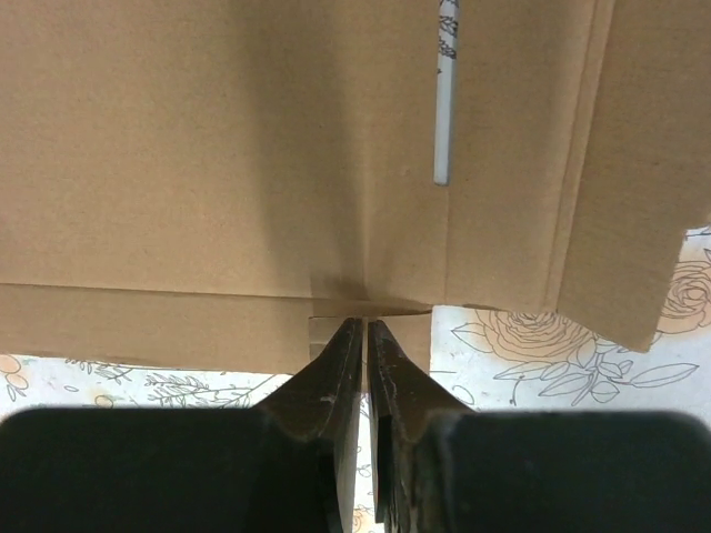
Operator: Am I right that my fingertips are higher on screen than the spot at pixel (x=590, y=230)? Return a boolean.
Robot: false
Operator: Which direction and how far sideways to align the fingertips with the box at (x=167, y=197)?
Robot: 0.060 m left
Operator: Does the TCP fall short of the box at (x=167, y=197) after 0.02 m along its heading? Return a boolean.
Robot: true
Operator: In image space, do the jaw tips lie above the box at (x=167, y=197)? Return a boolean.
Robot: false
